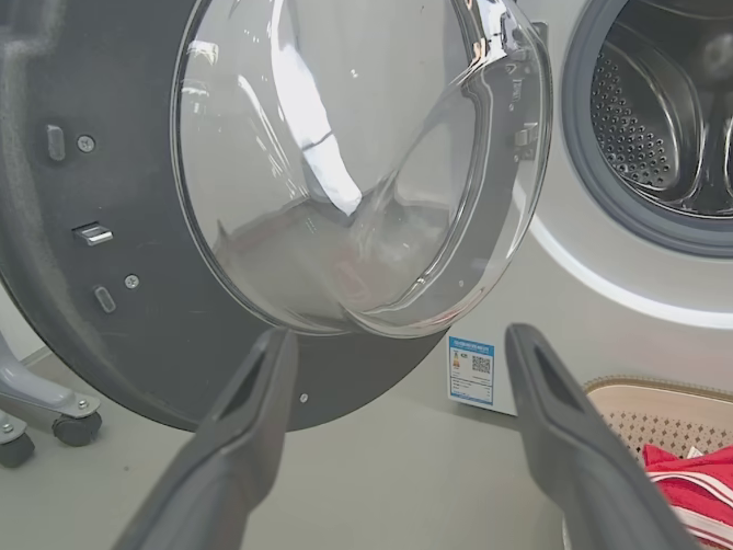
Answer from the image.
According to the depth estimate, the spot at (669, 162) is 0.556 metres from the camera.
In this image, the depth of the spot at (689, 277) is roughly 0.569 metres.
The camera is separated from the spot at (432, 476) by 0.629 metres.
